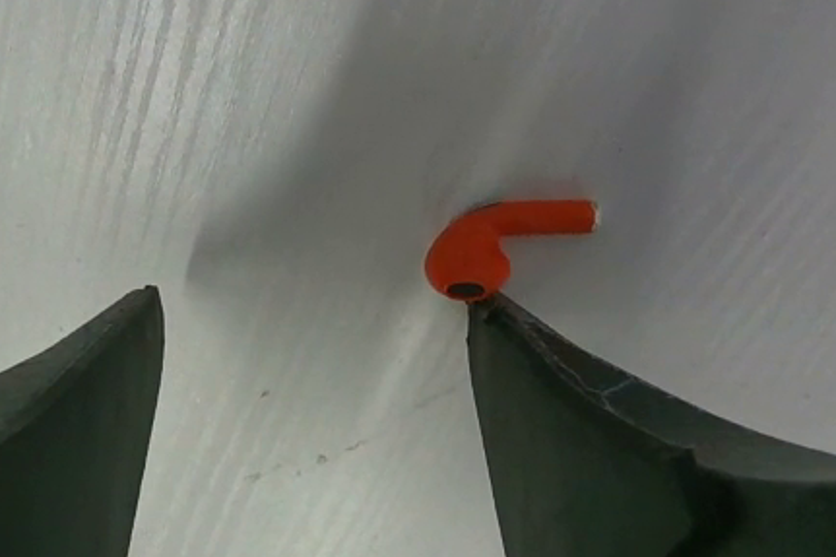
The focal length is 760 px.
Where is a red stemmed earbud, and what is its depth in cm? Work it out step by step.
Pixel: (468, 264)
Edges: (432, 285), (562, 200)
Span in pixels = sqrt((562 - 432)**2 + (285 - 200)**2) = 155 px
Real span ~ 2.9 cm
Distance = focal length * real span / span in pixels = 760 * 2.9 / 155 = 14.2 cm
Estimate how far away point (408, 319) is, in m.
0.15
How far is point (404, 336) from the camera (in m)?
0.16
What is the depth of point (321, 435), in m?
0.17
